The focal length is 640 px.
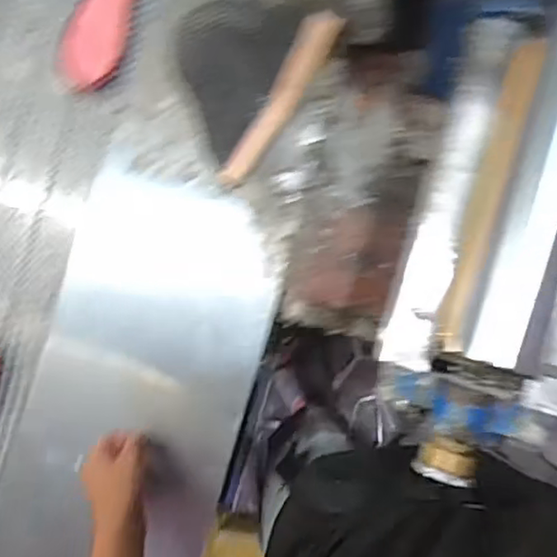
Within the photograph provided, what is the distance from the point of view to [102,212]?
0.74m

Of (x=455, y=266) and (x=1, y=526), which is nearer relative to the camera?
(x=455, y=266)

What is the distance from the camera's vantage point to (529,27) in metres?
0.46

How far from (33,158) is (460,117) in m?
0.57

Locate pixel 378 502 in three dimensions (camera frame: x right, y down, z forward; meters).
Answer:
(0.075, 0.168, 0.499)

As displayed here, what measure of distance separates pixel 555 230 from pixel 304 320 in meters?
0.37

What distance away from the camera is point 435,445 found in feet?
1.47

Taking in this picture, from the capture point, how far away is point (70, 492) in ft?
2.47

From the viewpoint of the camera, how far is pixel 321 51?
67.8 cm

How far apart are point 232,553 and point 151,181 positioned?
0.56 m

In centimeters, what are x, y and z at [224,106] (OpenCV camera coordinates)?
(-6.7, -20.9, 75.4)

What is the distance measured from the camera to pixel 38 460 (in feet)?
2.53

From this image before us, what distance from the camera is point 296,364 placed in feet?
4.65

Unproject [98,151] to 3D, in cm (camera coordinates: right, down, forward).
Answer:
(-23.0, -16.3, 79.2)

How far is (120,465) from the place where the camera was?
66.1 cm

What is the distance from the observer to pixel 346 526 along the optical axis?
0.47 metres

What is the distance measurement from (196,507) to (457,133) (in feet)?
1.60

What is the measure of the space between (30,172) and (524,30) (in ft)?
2.00

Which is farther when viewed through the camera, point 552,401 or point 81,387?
point 81,387

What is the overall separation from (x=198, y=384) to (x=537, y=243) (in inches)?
17.56
